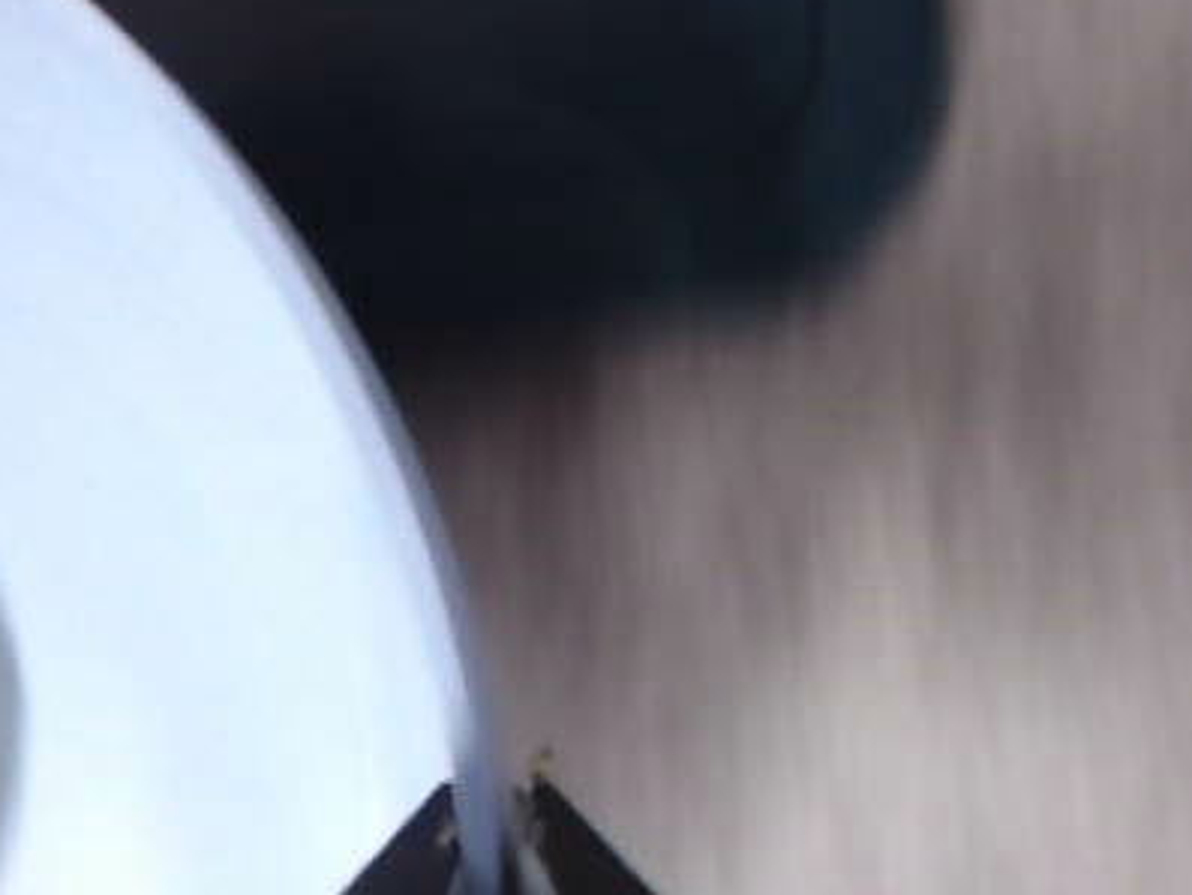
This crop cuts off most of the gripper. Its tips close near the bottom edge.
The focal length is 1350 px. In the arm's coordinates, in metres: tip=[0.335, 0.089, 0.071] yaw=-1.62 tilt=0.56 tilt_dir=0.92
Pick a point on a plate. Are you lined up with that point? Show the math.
Plate: at (412, 563)
Going straight down, the gripper lands at: (718, 754)
Offset right in the image ≈ -0.015 m
Offset up in the image ≈ 0.027 m
Image right, in the arm's axes = (cos(yaw), sin(yaw)) = (cos(-1.62), sin(-1.62)) = (-0.049, -0.999)
Image up, in the arm's axes = (-sin(yaw), cos(yaw)) = (0.999, -0.049)
Move = offset right × image right + offset up × image up = -0.015 × (-0.049, -0.999) + 0.027 × (0.999, -0.049) = (0.028, 0.014) m
New position = tip + move = (0.335, 0.089) + (0.028, 0.014) = (0.363, 0.103) m
Length of the move = √(0.028² + 0.014²) = 0.031 m
Lined up (within 0.02 m)? 0.031 ≥ 0.02, so no
